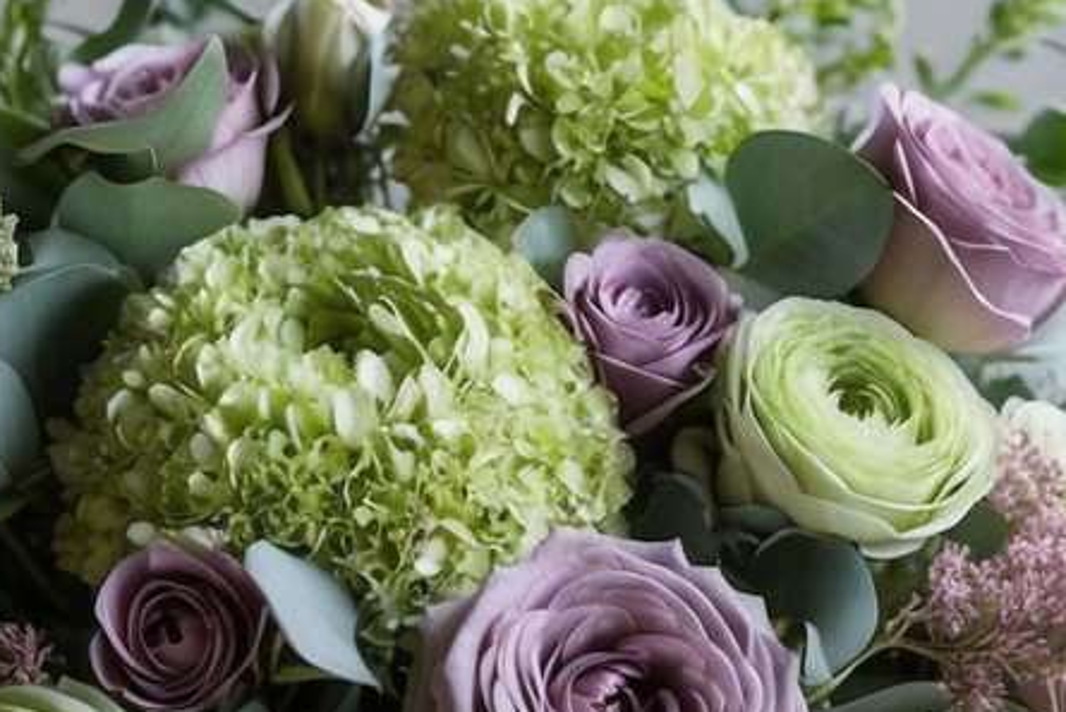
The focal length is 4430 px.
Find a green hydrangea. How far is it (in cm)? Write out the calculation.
Position in the image: (341, 411)
Edge pixels: (56, 435), (609, 406)
Size in pixels = sqrt((609 - 56)^2 + (435 - 406)^2) = 554 px
Real size ≈ 12.0 cm
Depth = focal length * real size / size in pixels = 4430 * 12.0 / 554 = 96.0 cm
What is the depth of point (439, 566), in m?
0.947
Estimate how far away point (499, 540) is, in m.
0.951
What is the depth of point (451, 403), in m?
0.949
